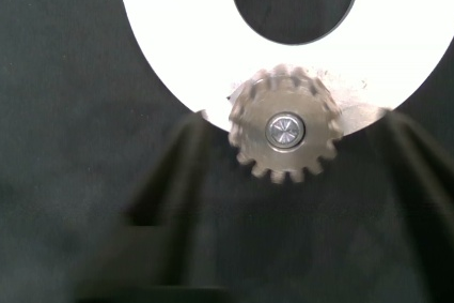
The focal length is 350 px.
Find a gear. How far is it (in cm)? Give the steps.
Position in the image: (285, 130)
Edges: (232, 106), (335, 141)
Span in pixels = √((335 - 232)² + (141 - 106)²) = 109 px
Actual span ≈ 3.7 cm
Depth = focal length × actual span / span in pixels = 350 × 3.7 / 109 = 11.9 cm
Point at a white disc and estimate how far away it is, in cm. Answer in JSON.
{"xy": [374, 60], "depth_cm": 14.5}
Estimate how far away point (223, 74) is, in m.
0.146
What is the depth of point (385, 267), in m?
0.187
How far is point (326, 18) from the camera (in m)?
0.145
